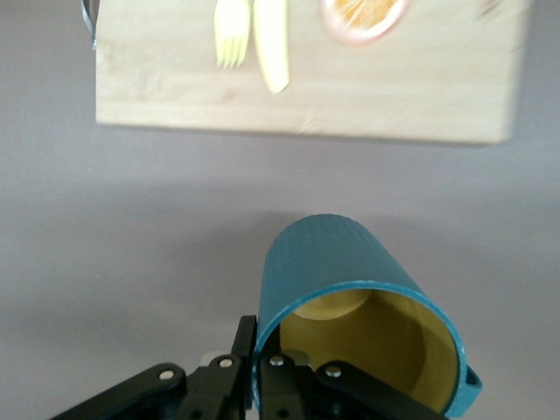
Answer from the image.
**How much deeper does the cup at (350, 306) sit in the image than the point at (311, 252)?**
68 millimetres.

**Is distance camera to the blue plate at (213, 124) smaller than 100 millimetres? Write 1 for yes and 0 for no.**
No blue plate visible.

